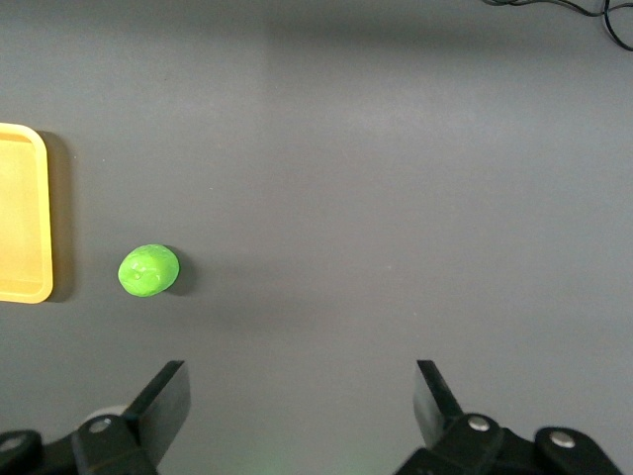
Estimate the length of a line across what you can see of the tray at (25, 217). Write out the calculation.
Real size ~ 25.9 cm
Opposite edges: (26, 127), (26, 302)
Size in pixels = 302 - 127 = 175 px
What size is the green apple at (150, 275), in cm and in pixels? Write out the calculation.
Real size ~ 7.0 cm
Opposite edges: (137, 248), (159, 292)
Size in pixels = sqrt((159 - 137)**2 + (292 - 248)**2) = 49 px
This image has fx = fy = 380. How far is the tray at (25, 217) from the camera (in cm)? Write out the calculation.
Depth = focal length * real size / size in pixels = 380 * 25.9 / 175 = 56.2 cm
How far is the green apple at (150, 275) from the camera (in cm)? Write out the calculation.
Depth = focal length * real size / size in pixels = 380 * 7.0 / 49 = 54.3 cm
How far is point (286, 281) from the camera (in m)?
0.59
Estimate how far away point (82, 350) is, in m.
0.62
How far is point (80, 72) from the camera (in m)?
0.54
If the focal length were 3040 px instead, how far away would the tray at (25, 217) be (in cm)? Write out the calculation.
Depth = focal length * real size / size in pixels = 3040 * 25.9 / 175 = 449.9 cm
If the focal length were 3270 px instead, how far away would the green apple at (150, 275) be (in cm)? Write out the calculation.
Depth = focal length * real size / size in pixels = 3270 * 7.0 / 49 = 467.1 cm
